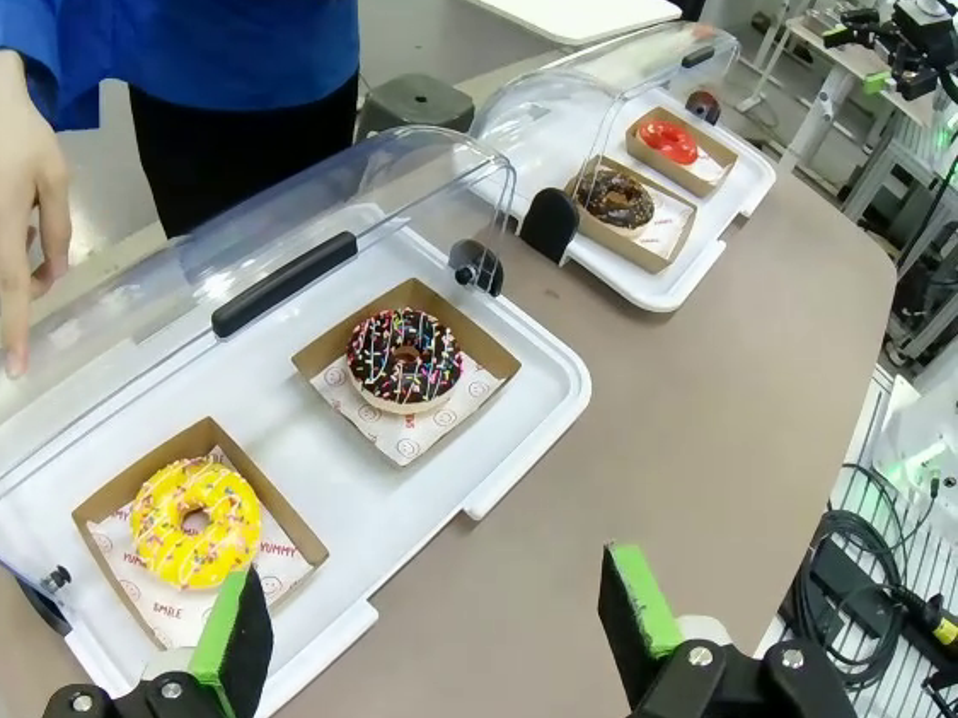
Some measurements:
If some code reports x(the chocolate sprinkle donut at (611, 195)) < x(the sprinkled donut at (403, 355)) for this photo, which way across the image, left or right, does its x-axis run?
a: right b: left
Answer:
b
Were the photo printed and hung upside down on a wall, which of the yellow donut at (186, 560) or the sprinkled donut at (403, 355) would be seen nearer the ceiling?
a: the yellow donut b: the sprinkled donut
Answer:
a
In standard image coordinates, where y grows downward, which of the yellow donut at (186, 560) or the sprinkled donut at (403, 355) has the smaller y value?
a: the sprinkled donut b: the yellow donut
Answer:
a
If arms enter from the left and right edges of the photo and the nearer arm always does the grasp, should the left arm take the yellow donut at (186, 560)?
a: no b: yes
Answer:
b
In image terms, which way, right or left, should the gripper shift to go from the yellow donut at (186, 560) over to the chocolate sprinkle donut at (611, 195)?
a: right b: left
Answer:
a
